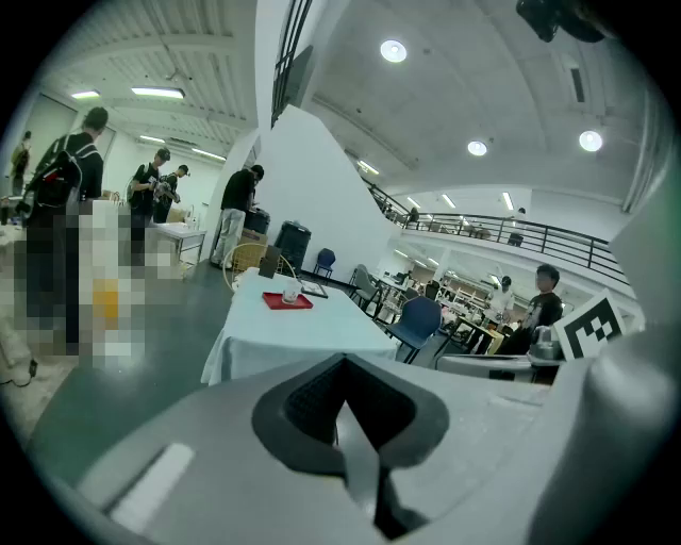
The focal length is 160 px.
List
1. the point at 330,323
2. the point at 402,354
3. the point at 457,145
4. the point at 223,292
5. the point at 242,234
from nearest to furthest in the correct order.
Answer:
the point at 330,323, the point at 223,292, the point at 402,354, the point at 242,234, the point at 457,145

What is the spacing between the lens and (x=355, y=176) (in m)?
3.613

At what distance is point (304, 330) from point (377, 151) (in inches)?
253.09

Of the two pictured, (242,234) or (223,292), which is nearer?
(223,292)

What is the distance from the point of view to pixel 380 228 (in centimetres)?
430.1

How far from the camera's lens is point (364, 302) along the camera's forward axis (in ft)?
9.035

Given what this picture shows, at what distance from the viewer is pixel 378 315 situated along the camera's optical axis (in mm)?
2791

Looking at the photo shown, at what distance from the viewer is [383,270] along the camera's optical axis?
575.8 centimetres

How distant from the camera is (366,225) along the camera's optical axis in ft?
13.413

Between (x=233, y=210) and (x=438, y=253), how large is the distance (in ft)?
18.694

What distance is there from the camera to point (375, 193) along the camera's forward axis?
17.877 ft

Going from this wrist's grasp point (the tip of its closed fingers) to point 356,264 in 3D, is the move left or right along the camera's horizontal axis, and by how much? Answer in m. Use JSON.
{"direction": "right", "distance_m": 0.401}

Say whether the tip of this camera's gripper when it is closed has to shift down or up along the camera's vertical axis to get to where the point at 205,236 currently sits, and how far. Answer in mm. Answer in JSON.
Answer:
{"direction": "up", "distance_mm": 656}

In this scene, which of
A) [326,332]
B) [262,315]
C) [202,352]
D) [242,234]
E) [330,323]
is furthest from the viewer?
[242,234]

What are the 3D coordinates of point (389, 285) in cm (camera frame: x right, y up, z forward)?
(76.4, -17.6, 247.9)

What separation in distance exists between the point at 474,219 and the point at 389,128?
383.9 cm

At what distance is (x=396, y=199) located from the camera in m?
5.848

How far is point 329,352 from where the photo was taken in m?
0.451

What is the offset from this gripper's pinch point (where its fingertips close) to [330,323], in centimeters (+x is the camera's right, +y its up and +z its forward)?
(-5.2, -13.8, 50.9)

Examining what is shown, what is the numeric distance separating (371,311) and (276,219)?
2.683 meters

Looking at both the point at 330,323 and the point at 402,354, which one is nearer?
the point at 330,323

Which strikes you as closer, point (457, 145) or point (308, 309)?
point (308, 309)

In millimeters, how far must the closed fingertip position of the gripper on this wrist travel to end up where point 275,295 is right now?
594

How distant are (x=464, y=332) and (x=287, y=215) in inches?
186.66

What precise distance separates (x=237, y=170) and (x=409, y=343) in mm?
3317

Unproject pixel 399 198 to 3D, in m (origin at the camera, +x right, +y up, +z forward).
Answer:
(2.273, 2.997, 5.771)

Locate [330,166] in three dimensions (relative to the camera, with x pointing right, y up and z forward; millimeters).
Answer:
(-259, 2503, 3304)
